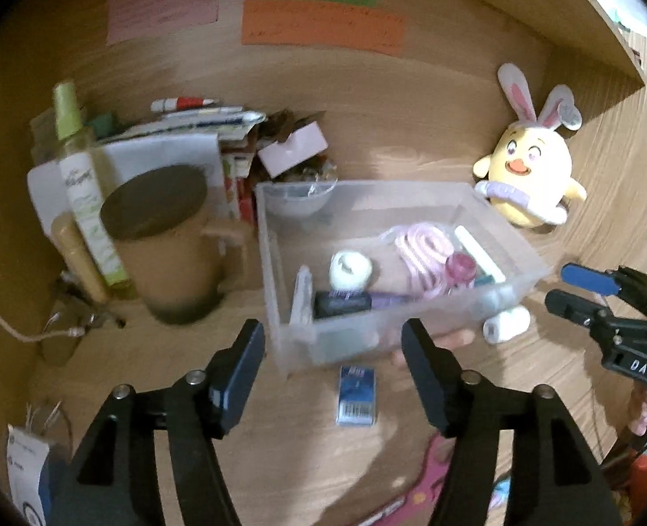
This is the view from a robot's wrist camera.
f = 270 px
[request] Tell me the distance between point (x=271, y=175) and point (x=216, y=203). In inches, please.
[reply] 2.9
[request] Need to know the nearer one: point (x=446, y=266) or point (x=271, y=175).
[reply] point (x=446, y=266)
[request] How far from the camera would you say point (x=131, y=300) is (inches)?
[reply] 8.9
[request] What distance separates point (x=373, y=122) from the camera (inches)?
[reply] 13.3
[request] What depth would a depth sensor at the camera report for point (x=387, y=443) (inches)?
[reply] 6.3
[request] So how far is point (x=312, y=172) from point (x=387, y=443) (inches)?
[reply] 10.9
